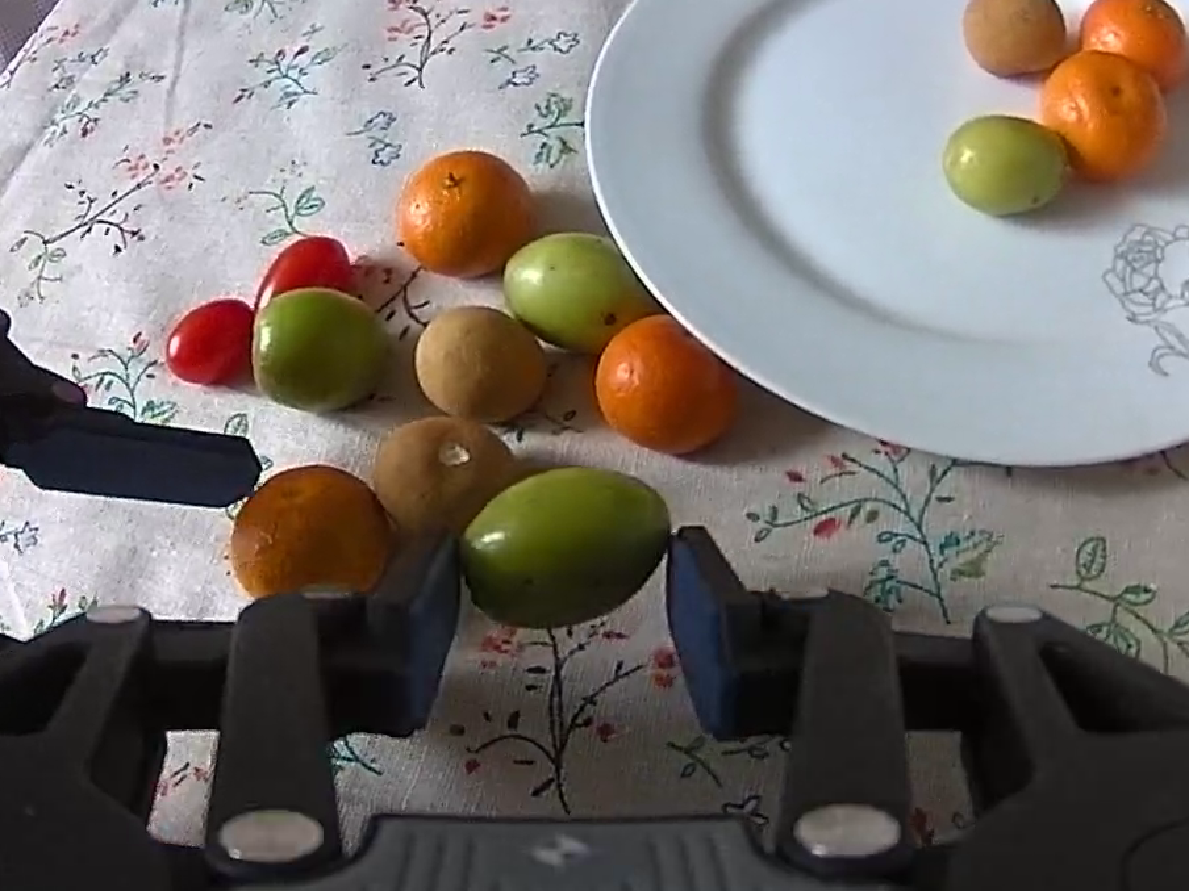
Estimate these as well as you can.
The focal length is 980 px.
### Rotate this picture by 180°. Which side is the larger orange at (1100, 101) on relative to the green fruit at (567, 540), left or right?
left

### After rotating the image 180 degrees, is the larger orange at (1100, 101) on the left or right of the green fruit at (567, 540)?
left

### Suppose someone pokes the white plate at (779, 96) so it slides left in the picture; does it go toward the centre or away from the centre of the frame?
toward the centre

